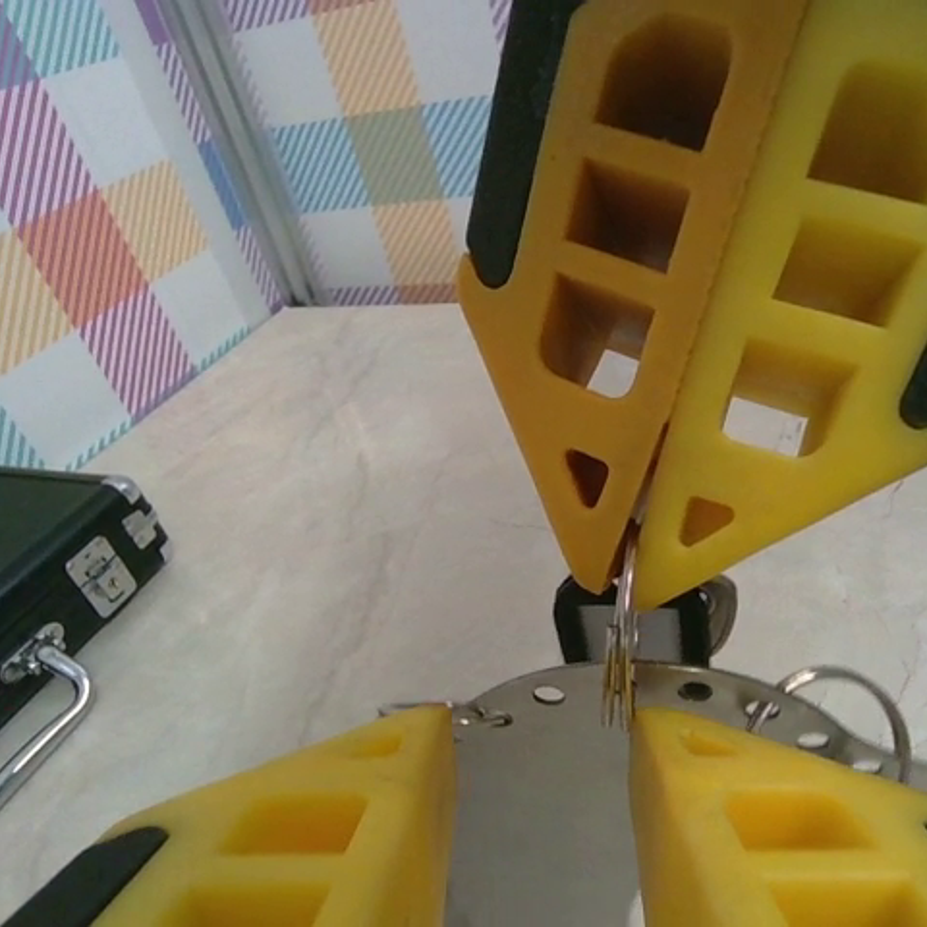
[request] With x increasing rightward, is the step dx from the image centre to the black case near column 31, row 549 positive?
(A) yes
(B) no
[reply] B
[request] To tow the black case near column 31, row 549 further from the centre of the photo, which side of it should the rope be tied to, right or left?
(A) right
(B) left
[reply] B
